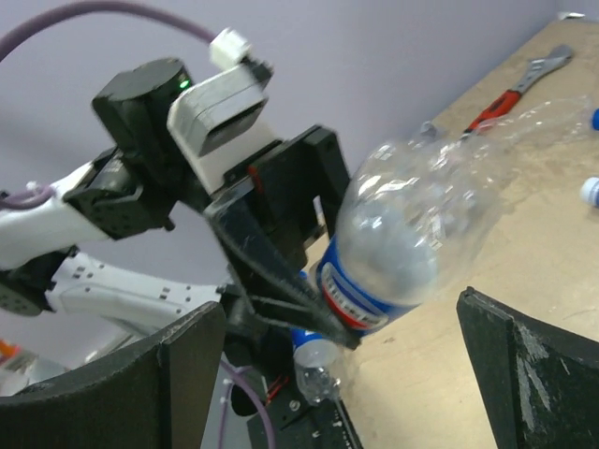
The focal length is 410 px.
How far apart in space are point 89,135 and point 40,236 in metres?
0.305

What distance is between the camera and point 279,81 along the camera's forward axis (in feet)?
2.243

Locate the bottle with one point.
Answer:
(401, 243)

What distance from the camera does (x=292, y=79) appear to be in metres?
0.687

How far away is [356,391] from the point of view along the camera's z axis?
1.694ft

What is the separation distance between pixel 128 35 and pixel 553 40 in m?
0.755

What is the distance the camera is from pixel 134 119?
0.267 metres

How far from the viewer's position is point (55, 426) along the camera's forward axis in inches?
2.66

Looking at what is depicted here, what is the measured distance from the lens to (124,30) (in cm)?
60.2

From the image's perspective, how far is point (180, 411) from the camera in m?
0.108

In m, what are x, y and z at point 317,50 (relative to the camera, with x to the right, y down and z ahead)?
(0.032, -0.292, 0.681)

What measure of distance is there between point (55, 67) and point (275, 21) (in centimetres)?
32.2

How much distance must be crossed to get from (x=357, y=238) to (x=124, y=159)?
19.9 cm

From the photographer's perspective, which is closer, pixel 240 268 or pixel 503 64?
pixel 240 268

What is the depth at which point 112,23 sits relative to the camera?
1.950ft

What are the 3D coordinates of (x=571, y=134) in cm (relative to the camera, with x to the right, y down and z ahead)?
(39.0, -13.0, 54.7)

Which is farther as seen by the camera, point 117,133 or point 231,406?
point 231,406

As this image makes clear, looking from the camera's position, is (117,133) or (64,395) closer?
(64,395)
